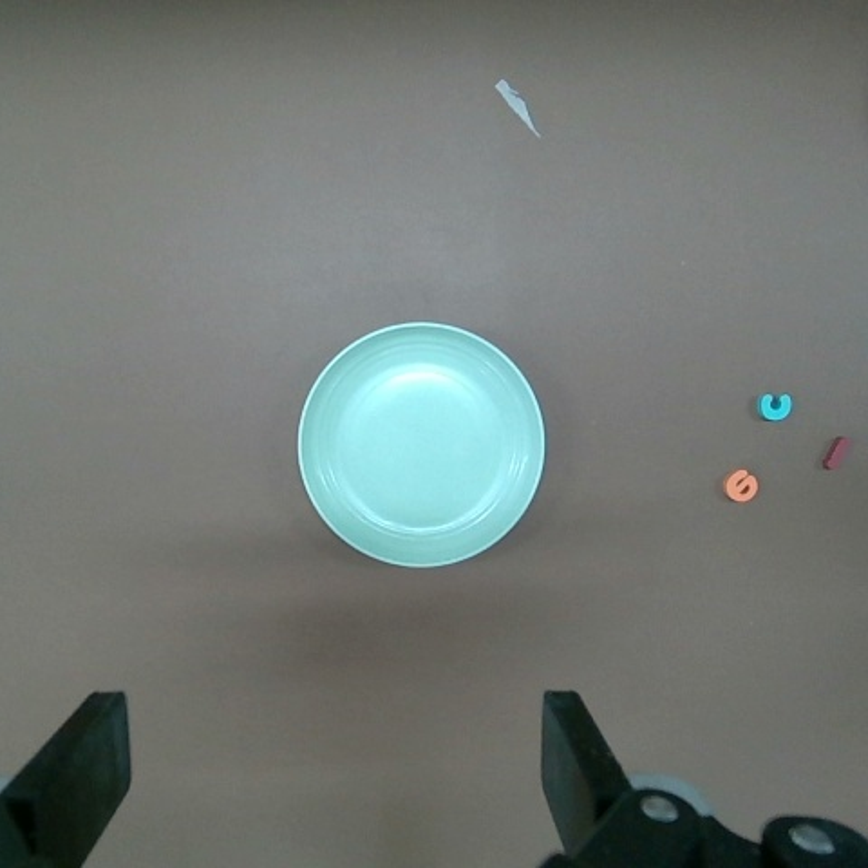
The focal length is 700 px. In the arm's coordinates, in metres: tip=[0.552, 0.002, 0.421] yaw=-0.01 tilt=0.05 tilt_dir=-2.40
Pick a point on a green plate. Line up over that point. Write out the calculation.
Green plate: at (422, 433)
Where the gripper would land: (389, 454)
Error right in the image ≈ 0.028 m
Error up in the image ≈ 0.017 m
Image right, in the arm's axes = (cos(yaw), sin(yaw)) = (cos(-0.01), sin(-0.01)) = (1.000, -0.010)
Image up, in the arm's axes = (-sin(yaw), cos(yaw)) = (0.010, 1.000)
Move = error right × image right + error up × image up = 0.028 × (1.000, -0.010) + 0.017 × (0.010, 1.000) = (0.028, 0.017) m
New position = tip + move = (0.552, 0.002) + (0.028, 0.017) = (0.580, 0.019) m
Length of the move = √(0.028² + 0.017²) = 0.033 m
Lined up already (within 0.02 m)? 0.033 ≥ 0.02, so no
